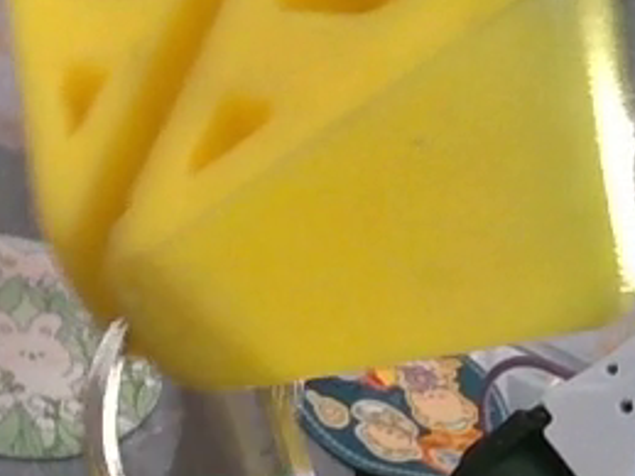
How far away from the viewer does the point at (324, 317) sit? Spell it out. seven centimetres
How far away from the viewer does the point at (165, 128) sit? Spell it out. seven centimetres
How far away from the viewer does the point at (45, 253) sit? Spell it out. sixty-two centimetres
